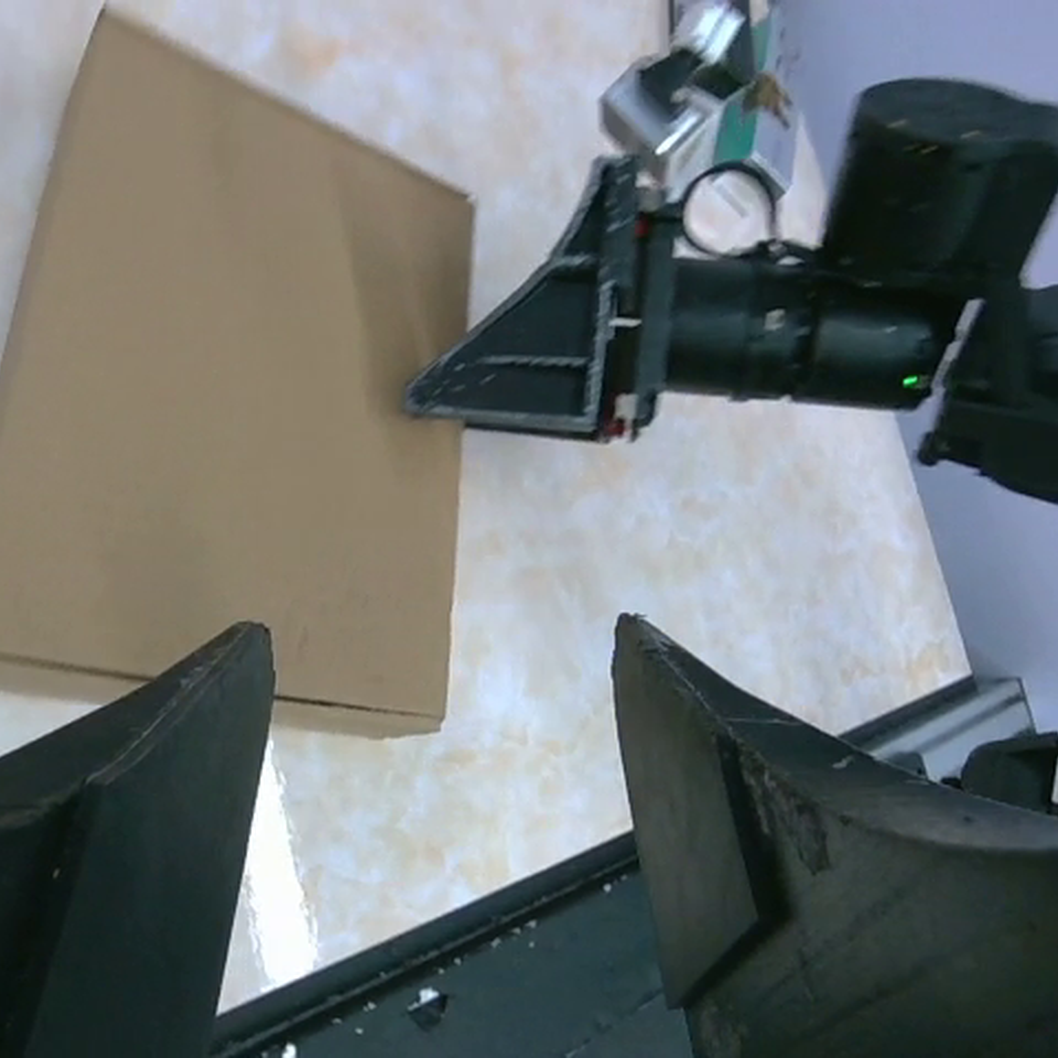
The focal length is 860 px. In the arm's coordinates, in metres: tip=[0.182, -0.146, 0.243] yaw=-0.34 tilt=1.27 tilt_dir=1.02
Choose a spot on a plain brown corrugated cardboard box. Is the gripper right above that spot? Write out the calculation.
Plain brown corrugated cardboard box: at (206, 461)
Going straight down, the gripper lands at: (109, 744)
Gap right in the image ~ 0.006 m
Gap up in the image ~ 0.094 m
Image right, in the arm's axes = (cos(yaw), sin(yaw)) = (cos(-0.34), sin(-0.34)) = (0.943, -0.333)
Image up, in the arm's axes = (-sin(yaw), cos(yaw)) = (0.333, 0.943)
Move = gap right * image right + gap up * image up = 0.006 * (0.943, -0.333) + 0.094 * (0.333, 0.943) = (0.037, 0.087) m
Goal = tip + move = (0.182, -0.146) + (0.037, 0.087) = (0.219, -0.059) m
Length of the move = sqrt(0.037**2 + 0.087**2) = 0.095 m
Lined up (within 0.02 m)? 0.095 >= 0.02, so no
